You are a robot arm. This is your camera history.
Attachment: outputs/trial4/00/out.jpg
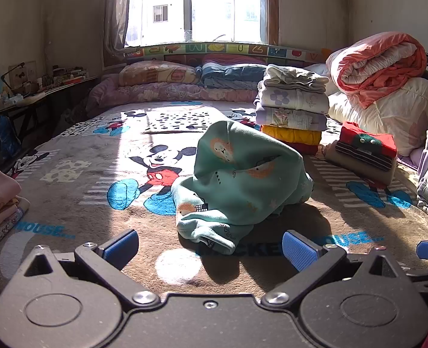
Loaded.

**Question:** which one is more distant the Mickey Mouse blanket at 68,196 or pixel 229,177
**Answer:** The Mickey Mouse blanket at 68,196 is deeper.

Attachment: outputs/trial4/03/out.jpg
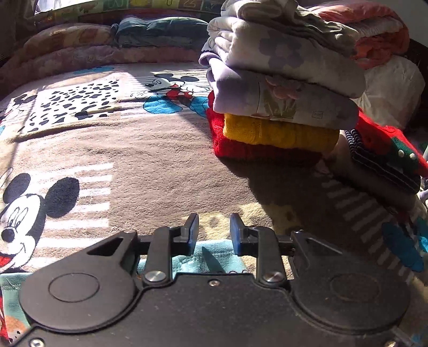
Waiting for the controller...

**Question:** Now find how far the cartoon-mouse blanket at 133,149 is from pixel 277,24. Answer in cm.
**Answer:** 26.1 cm

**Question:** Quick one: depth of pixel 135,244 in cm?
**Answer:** Looks like 8.5 cm.

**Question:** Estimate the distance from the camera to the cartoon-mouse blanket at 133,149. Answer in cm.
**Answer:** Estimated at 28.0 cm.

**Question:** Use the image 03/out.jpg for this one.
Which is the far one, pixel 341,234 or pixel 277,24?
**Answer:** Pixel 341,234 sits farther back.

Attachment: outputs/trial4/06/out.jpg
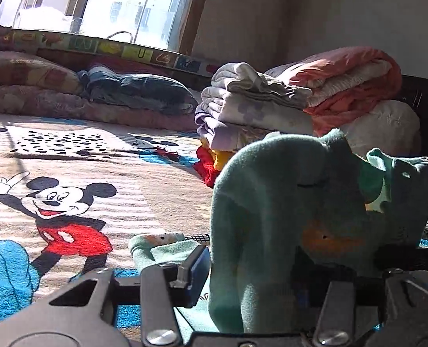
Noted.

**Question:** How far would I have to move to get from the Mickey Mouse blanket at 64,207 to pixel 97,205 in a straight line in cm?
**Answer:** approx 5.1 cm

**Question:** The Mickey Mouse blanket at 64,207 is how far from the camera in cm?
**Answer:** Its depth is about 37.0 cm.

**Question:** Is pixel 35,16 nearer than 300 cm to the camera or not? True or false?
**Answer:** true

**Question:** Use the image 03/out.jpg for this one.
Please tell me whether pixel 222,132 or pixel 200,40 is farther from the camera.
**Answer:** Pixel 200,40 is the more distant one.

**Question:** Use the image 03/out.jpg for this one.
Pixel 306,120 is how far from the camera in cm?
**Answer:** Close to 23.2 cm.

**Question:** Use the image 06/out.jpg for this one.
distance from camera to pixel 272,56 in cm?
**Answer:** Its depth is about 206.9 cm.

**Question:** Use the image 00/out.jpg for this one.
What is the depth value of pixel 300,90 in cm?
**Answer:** Roughly 59.9 cm.

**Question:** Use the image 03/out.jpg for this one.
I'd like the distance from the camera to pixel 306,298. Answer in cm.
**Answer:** It's about 4.8 cm away.

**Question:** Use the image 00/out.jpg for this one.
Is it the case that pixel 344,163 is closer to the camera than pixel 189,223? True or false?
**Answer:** false

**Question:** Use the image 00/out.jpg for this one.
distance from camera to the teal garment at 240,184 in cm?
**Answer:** Somewhere near 37.2 cm.

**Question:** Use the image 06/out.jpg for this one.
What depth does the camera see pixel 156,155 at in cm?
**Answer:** The camera is 76.7 cm from pixel 156,155.

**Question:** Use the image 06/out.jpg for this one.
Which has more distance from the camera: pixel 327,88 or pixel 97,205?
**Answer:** That's pixel 327,88.

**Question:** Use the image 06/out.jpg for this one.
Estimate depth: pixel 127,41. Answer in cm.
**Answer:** Around 159.7 cm.

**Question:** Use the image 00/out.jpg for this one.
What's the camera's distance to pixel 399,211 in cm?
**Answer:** I'd estimate 40.6 cm.

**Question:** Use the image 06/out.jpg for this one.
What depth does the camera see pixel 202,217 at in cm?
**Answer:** The depth is 44.5 cm.

